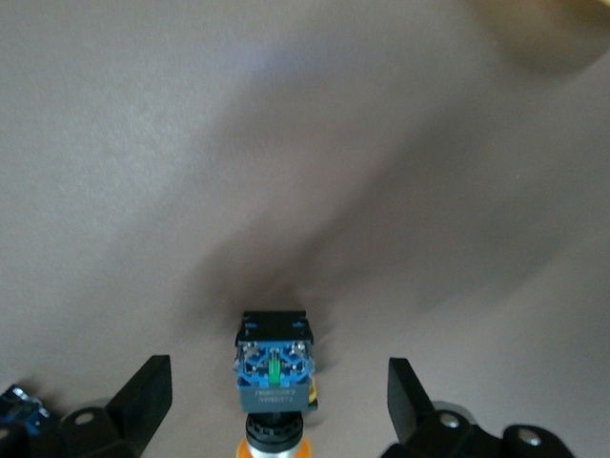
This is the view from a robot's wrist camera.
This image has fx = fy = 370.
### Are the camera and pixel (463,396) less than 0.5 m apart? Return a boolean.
True

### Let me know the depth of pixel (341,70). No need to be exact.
Close to 0.16 m.

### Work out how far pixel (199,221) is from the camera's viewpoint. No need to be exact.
Close to 0.17 m.

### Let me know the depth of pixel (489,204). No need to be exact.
I'd estimate 0.18 m.

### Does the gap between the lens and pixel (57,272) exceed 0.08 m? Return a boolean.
True

